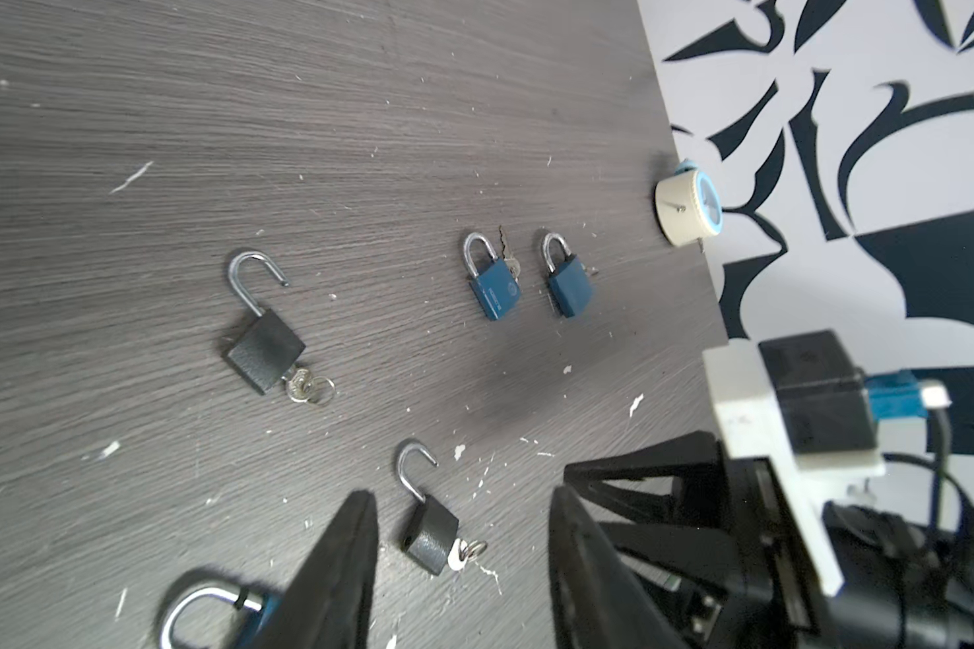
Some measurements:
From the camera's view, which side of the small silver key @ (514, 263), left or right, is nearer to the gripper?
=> Left.
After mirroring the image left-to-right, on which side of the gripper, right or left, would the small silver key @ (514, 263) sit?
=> Left.
